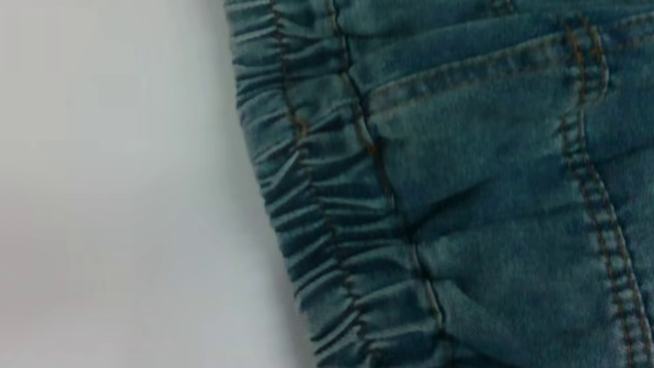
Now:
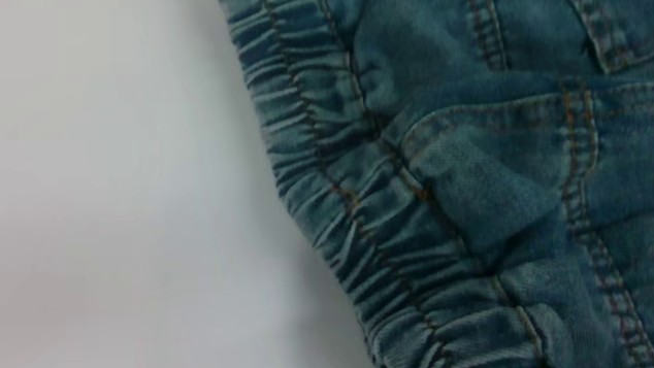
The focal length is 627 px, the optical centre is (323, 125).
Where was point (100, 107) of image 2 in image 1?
[65, 17]
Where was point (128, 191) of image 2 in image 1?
[93, 105]
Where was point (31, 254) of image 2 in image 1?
out of view
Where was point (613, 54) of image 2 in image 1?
out of view
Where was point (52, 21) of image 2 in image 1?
out of view
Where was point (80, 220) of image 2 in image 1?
[41, 134]
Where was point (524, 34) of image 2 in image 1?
out of view
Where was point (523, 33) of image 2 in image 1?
out of view
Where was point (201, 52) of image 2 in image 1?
out of view
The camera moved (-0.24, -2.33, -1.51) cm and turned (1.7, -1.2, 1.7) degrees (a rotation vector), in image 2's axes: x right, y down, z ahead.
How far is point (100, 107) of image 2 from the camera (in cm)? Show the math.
Same point in image 1: (65, 17)
Lens distortion: small
Corrected for the turn = (65, 17) rotated by (-1.7, 1.2, -1.7) degrees = (79, 44)
Parallax in y = 44 − 107 = -63 px
Pixels from centre = 44 − 125 = -81 px
Depth = (focal length × move down − pixels from centre × move ahead) / parallax = (627 × (-2.33) − (-81) × (-1.51)) / (-63) = (-1460.91 − 122.31) / (-63) = -1583.22 / (-63) = 25.1 cm
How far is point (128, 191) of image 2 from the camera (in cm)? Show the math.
Same point in image 1: (93, 105)
Lens distortion: small
Corrected for the turn = (93, 105) rotated by (-1.7, 1.2, -1.7) degrees = (108, 130)
Parallax in y = 130 − 191 = -61 px
Pixels from centre = 130 − 125 = 5 px
Depth = (focal length × move down − pixels from centre × move ahead) / parallax = (627 × (-2.33) − 5 × (-1.51)) / (-61) = (-1460.91 − (-7.55)) / (-61) = -1453.36 / (-61) = 23.8 cm
